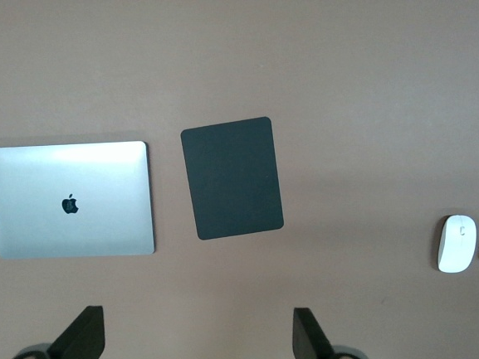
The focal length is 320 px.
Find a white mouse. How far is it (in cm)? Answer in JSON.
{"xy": [458, 236], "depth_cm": 58.7}
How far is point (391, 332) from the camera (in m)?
0.646
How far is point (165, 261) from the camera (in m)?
0.623
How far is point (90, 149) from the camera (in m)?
0.580
